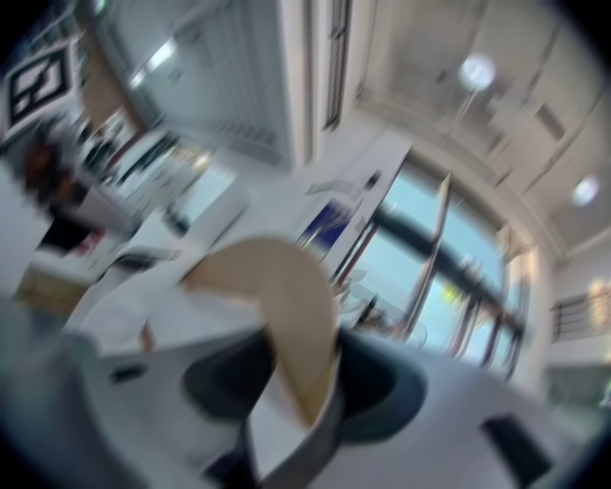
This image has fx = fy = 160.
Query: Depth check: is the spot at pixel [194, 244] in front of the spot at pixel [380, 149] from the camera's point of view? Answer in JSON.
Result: {"value": true}
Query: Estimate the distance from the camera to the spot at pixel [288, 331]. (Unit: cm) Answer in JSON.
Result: {"value_cm": 8.3}
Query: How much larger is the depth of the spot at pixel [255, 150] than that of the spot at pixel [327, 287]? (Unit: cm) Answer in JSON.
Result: {"value_cm": 185.5}
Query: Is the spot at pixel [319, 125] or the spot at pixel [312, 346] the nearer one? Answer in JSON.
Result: {"value": "spot at pixel [312, 346]"}
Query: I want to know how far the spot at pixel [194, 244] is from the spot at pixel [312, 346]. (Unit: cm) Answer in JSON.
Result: {"value_cm": 145.7}
